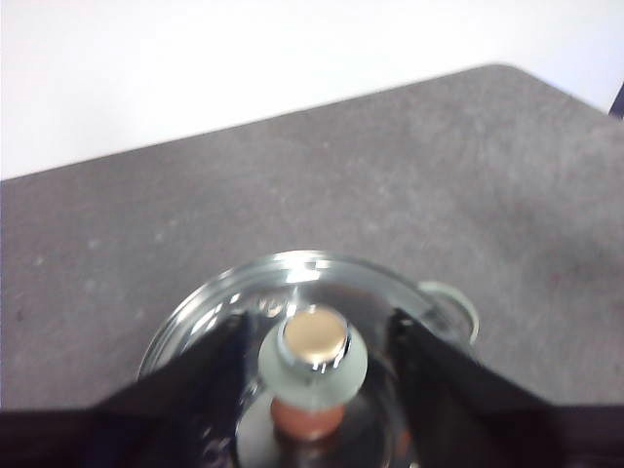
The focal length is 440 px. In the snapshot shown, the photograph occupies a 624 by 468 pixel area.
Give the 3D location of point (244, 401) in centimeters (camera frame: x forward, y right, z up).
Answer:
(41.7, -7.0, -15.7)

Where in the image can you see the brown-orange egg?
[307,418]

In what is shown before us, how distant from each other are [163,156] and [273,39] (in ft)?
0.855

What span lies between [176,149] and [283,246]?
282 millimetres

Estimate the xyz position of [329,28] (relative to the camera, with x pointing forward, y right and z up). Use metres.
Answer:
(0.760, 0.017, 0.352)

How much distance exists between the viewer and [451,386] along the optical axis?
0.085 m

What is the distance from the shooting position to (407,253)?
0.582 m

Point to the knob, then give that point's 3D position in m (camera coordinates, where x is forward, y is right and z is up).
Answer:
[312,345], at (0.268, -0.004, -0.067)

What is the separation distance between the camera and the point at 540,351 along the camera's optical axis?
0.486m

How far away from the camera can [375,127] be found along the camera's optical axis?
0.797 m

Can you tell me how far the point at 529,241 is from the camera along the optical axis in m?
0.606

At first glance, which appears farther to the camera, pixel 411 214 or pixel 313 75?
pixel 313 75

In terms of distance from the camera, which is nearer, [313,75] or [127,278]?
[127,278]

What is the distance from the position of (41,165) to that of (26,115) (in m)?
0.084

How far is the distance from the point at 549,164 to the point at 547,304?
304 millimetres

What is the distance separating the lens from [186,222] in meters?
0.607

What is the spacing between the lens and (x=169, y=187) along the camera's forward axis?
2.159 ft

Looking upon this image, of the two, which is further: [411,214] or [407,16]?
[407,16]

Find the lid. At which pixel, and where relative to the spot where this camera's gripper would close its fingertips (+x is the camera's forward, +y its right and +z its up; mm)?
[293,274], offset (263, -23, -9)

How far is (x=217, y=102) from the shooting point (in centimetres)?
74.8
